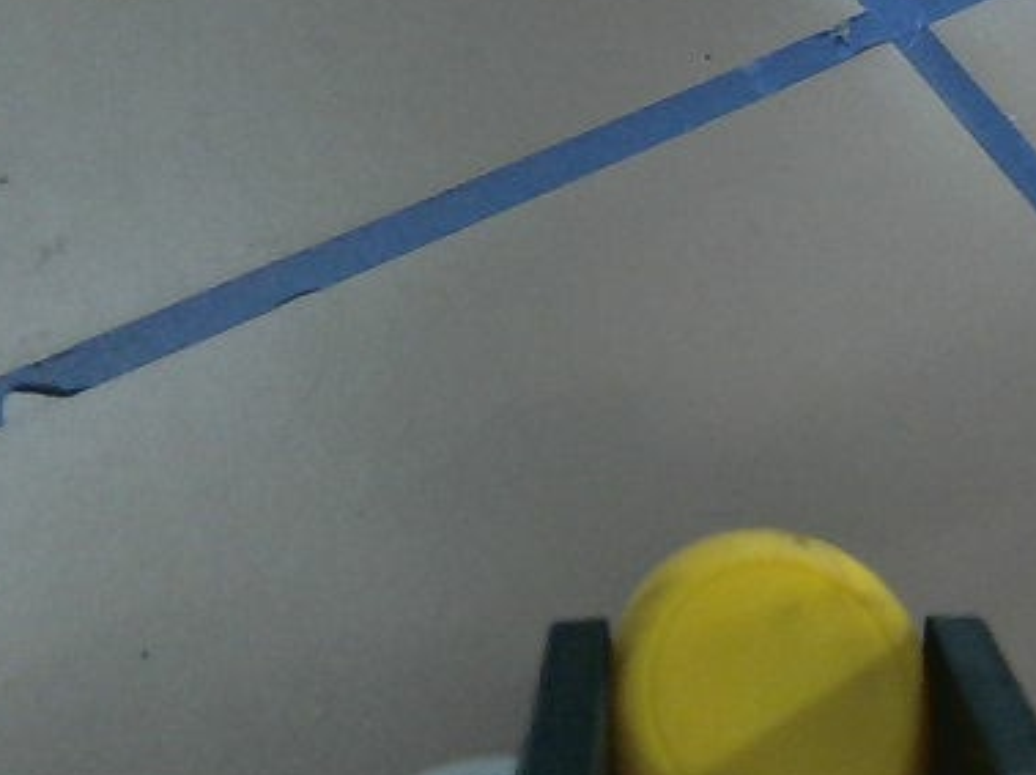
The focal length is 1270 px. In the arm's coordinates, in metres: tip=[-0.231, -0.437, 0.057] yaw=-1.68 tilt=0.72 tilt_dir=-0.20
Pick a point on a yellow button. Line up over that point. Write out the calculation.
Yellow button: pixel (771, 716)
Where the gripper would land: (765, 702)
Offset right in the picture ≈ -0.002 m
Offset up in the picture ≈ -0.006 m
Picture right, in the arm's axes = (cos(yaw), sin(yaw)) = (cos(-1.68), sin(-1.68)) = (-0.109, -0.994)
Picture up, in the arm's axes = (-sin(yaw), cos(yaw)) = (0.994, -0.109)
Move = offset right × picture right + offset up × picture up = -0.002 × (-0.109, -0.994) + (-0.006) × (0.994, -0.109) = (-0.006, 0.003) m
Goal = tip + move = (-0.231, -0.437) + (-0.006, 0.003) = (-0.237, -0.434) m
Length of the move = √((-0.006)² + 0.003²) = 0.007 m
Lined up before moving (within 0.02 m)? 0.007 < 0.02, so yes
